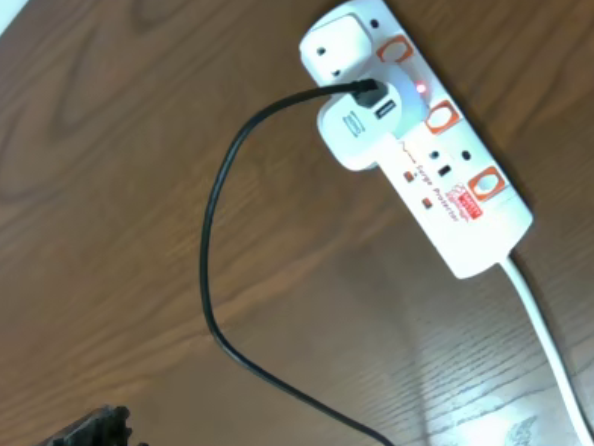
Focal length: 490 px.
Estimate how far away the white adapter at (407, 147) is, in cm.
33.6
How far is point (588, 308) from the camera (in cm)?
34.4
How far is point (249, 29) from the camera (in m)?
0.385
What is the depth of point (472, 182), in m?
0.330
